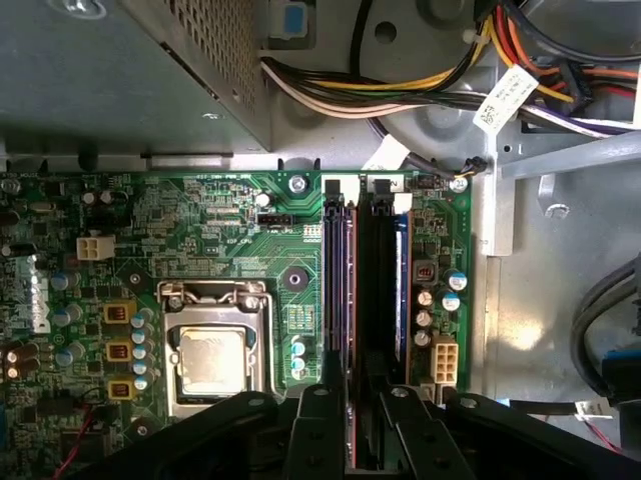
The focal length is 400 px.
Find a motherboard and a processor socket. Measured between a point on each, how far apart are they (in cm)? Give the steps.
Motherboard: at (163, 294), depth ~ 18.1 cm
Processor socket: at (218, 355), depth ~ 18.2 cm
Difference across the image ~ 3.8 cm
Depth difference = 18.2 - 18.1 = 0.1 cm
Straight-line distance = sqrt(difference across the image**2 + depth difference**2) = sqrt(3.8**2 + 0.1**2) = 3.8 cm
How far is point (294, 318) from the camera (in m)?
0.184
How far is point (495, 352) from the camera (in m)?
0.201
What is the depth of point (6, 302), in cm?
18.6
